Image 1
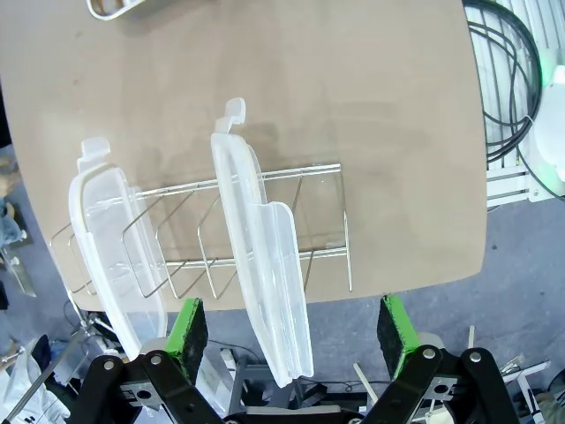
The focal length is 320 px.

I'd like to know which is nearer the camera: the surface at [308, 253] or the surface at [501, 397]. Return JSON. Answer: {"value": "surface at [501, 397]"}
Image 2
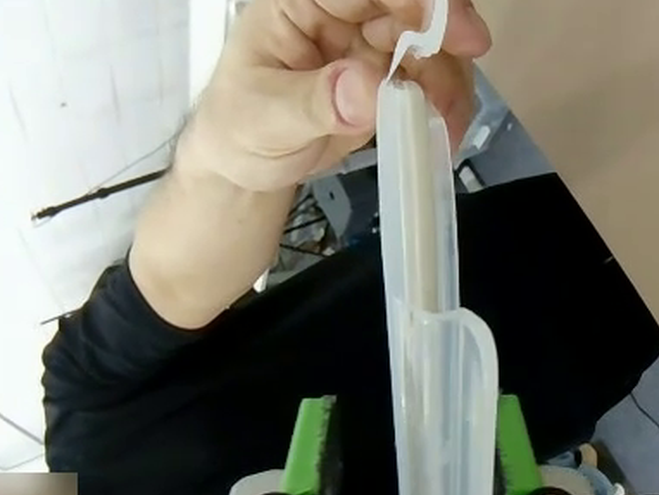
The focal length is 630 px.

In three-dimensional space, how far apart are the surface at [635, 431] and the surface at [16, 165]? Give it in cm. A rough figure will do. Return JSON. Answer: {"value_cm": 265}
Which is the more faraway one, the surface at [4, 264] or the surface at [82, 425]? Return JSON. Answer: {"value": "surface at [4, 264]"}
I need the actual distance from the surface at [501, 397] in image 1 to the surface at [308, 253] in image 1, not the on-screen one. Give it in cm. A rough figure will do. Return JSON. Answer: {"value_cm": 28}
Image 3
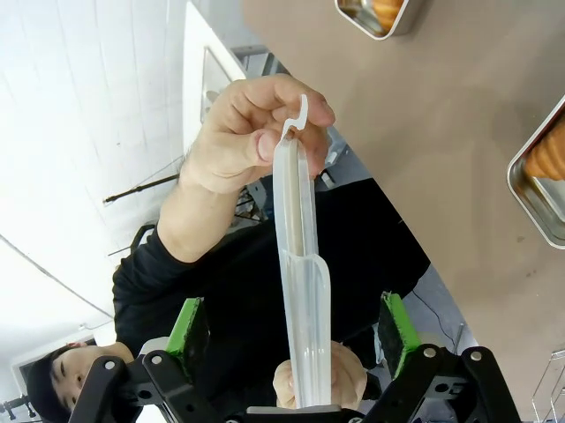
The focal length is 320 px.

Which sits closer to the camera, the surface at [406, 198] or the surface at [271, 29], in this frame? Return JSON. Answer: {"value": "surface at [406, 198]"}
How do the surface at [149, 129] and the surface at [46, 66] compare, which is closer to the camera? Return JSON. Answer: {"value": "surface at [46, 66]"}
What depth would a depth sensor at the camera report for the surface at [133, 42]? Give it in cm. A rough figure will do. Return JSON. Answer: {"value_cm": 161}
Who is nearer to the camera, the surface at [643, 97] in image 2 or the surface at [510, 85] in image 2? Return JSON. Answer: {"value": "surface at [643, 97] in image 2"}
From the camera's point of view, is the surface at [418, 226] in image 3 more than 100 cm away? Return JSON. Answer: {"value": false}
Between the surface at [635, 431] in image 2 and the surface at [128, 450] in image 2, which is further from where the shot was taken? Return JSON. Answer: {"value": "surface at [635, 431] in image 2"}
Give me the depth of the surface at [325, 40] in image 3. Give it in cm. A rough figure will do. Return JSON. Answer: {"value_cm": 55}
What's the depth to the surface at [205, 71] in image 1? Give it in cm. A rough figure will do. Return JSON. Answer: {"value_cm": 29}
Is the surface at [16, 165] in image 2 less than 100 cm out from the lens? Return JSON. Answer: {"value": false}
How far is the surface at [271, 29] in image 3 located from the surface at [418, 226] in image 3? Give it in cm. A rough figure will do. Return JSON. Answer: {"value_cm": 55}
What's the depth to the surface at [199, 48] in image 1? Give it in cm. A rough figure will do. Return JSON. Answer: {"value_cm": 28}
